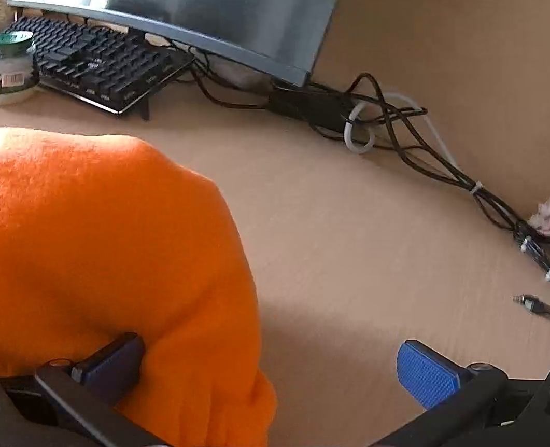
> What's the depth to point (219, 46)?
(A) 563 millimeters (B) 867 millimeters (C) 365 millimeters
(C) 365 millimeters
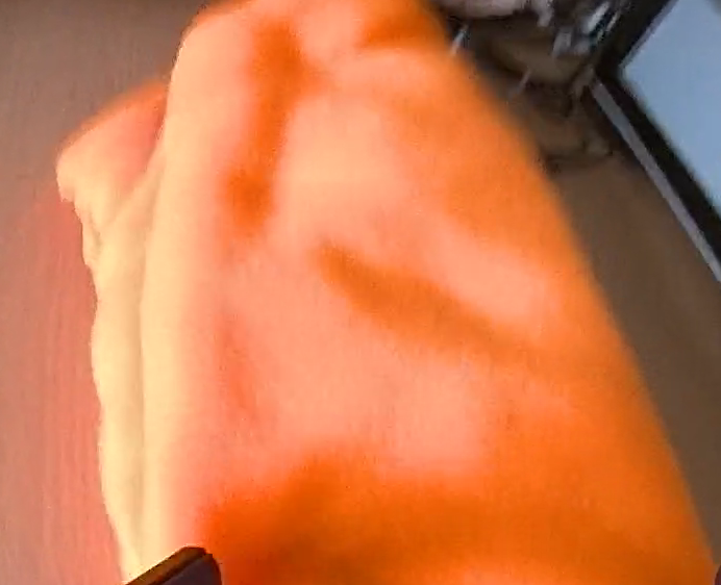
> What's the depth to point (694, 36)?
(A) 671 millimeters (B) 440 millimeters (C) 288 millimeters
(B) 440 millimeters
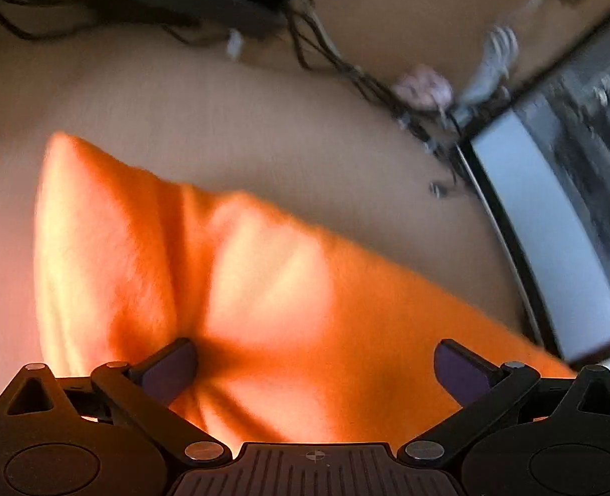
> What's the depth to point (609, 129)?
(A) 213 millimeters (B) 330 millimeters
(B) 330 millimeters
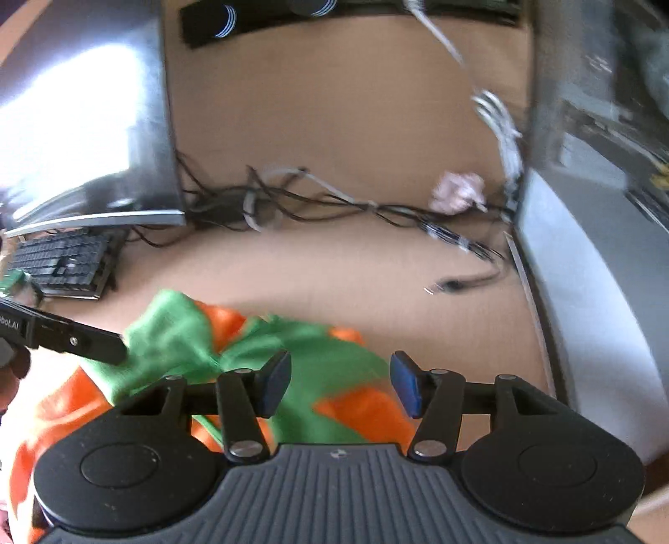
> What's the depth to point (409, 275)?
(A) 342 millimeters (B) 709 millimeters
(A) 342 millimeters
